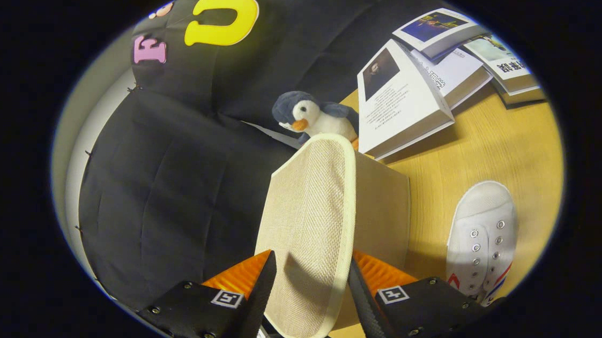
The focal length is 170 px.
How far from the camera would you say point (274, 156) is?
1016mm

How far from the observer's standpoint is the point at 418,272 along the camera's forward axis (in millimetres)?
150

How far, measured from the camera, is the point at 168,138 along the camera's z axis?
0.698 metres

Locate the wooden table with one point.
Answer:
(496, 152)

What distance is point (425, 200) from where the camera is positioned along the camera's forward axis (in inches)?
7.69

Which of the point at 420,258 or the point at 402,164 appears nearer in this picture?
the point at 420,258

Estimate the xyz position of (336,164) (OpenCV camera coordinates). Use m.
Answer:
(0.029, -0.005, 0.141)

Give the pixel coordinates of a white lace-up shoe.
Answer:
(482, 238)

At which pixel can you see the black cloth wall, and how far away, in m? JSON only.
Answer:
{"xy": [173, 184], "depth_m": 0.673}

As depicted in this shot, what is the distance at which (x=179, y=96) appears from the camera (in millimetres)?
673

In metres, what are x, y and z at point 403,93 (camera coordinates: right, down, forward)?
(0.142, -0.124, 0.187)

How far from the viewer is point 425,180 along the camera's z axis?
0.206 metres

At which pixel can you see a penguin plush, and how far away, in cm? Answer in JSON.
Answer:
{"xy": [313, 118], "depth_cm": 34.6}

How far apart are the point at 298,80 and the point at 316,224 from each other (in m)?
0.621

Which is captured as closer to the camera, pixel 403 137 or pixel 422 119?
pixel 422 119

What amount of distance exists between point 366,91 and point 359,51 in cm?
26.8

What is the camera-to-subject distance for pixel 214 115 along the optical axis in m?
0.845

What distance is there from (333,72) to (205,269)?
3.719 feet

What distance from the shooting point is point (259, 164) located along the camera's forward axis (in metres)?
0.951

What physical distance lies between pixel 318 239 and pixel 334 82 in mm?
618

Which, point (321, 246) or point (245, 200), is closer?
point (321, 246)
